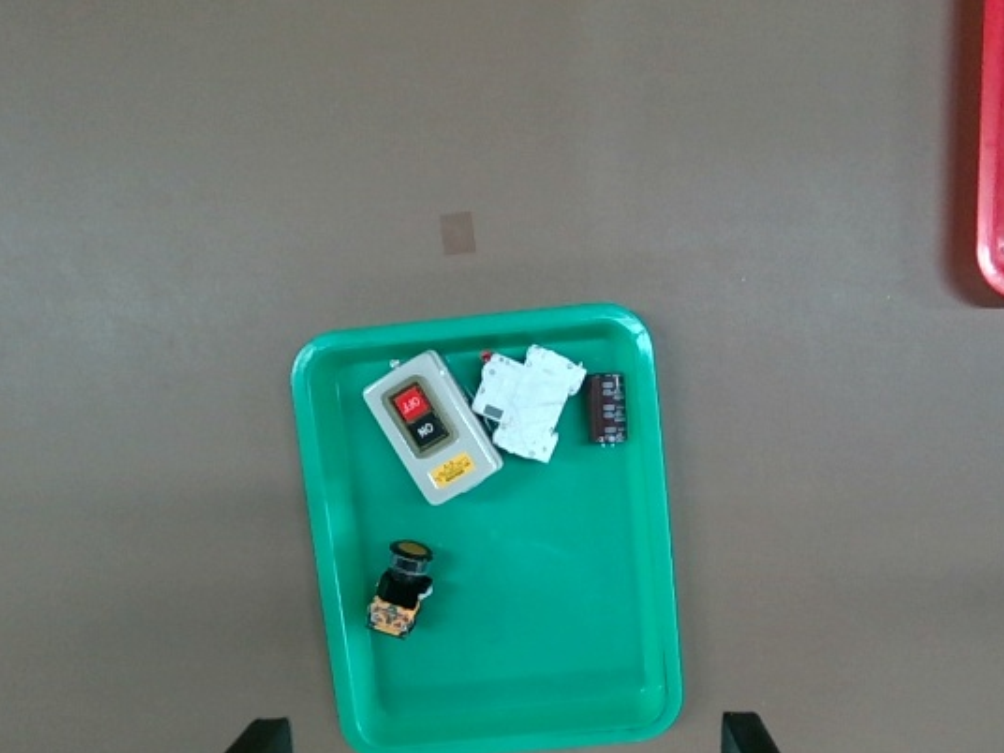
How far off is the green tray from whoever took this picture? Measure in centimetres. 57.3 centimetres
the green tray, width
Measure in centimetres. 26.2 centimetres
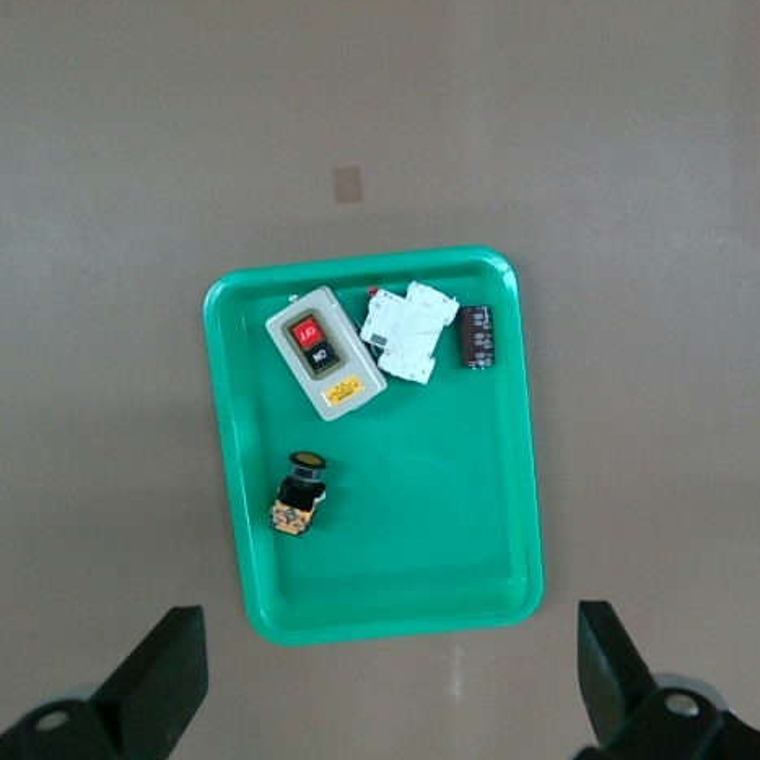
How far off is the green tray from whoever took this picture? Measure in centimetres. 57.1 centimetres
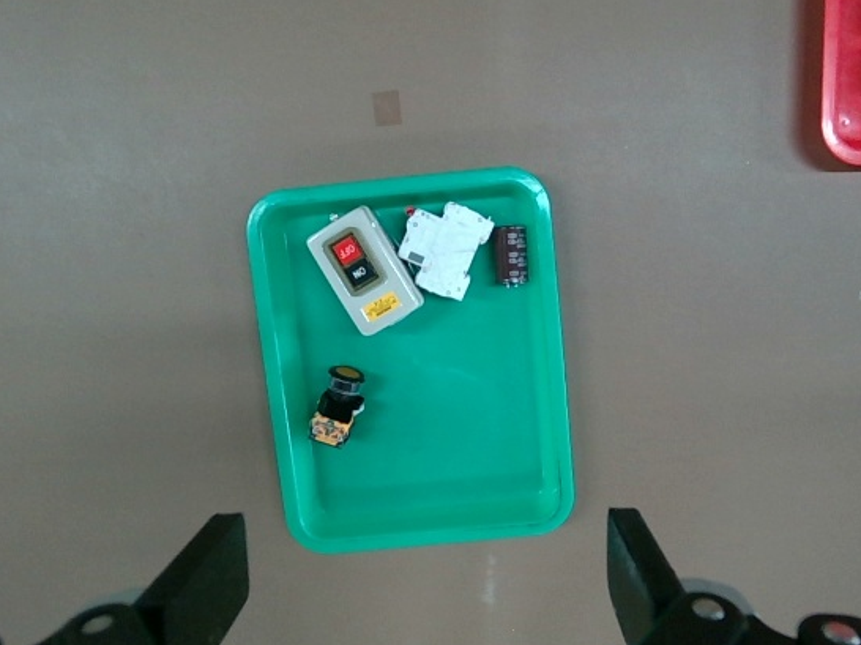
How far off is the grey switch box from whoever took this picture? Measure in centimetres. 50.3 centimetres
